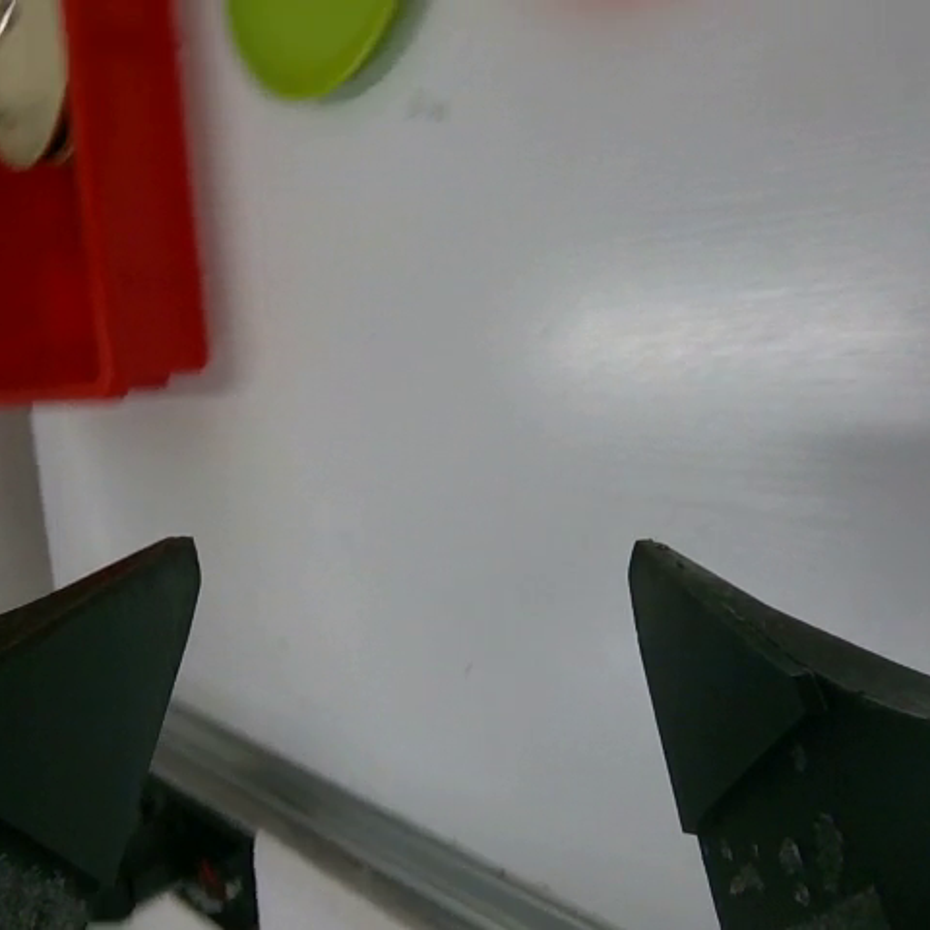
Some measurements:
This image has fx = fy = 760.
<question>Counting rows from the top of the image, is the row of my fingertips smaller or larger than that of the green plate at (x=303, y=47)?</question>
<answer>larger</answer>
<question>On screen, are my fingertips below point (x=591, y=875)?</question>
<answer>no</answer>
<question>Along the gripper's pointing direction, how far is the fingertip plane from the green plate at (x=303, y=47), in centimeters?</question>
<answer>33.7</answer>
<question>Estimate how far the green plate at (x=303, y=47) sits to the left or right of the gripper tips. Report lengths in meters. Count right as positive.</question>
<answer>-0.068</answer>
